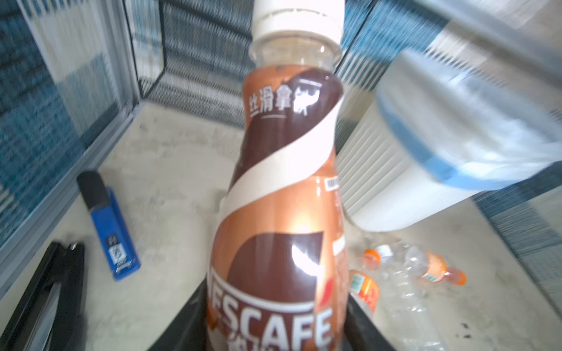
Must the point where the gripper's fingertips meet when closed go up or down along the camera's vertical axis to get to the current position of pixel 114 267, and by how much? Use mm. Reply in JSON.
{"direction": "down", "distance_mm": 66}

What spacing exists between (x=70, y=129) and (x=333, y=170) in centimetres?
49.8

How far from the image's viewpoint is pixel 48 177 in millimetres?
339

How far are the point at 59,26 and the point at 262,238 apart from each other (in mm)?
460

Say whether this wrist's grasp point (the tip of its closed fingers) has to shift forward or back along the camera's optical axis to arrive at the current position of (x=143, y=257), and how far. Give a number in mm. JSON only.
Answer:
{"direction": "forward", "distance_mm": 200}

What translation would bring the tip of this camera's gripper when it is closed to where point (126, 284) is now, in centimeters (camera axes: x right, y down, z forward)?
(-19.5, 9.7, 17.4)

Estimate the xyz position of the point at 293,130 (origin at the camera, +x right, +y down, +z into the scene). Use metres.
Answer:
(0.008, -0.012, 0.066)

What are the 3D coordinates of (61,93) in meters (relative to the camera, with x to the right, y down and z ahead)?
(-0.351, -0.120, 0.331)

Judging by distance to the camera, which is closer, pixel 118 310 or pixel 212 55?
pixel 118 310

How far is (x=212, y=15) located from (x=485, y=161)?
500 millimetres

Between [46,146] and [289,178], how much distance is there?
18.02 inches

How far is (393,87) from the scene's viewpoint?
343 millimetres

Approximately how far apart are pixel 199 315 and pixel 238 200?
41 mm

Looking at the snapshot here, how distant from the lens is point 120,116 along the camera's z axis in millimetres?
468

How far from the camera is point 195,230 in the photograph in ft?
1.119

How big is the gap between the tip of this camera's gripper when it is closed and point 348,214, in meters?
0.412

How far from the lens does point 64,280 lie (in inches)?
9.16

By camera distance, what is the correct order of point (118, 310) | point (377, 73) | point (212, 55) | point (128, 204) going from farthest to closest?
point (377, 73) → point (212, 55) → point (128, 204) → point (118, 310)

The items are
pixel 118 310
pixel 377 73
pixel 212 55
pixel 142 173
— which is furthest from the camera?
pixel 377 73

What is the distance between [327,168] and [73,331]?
0.319 m

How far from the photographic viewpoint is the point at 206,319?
0.071 m

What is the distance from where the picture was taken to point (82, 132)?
396mm

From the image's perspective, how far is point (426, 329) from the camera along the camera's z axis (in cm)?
30.4

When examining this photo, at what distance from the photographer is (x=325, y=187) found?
0.067 metres

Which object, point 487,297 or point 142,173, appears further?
point 487,297

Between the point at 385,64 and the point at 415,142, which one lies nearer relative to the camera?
the point at 415,142

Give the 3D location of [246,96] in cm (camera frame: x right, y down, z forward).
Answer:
(-0.9, -2.6, 7.6)
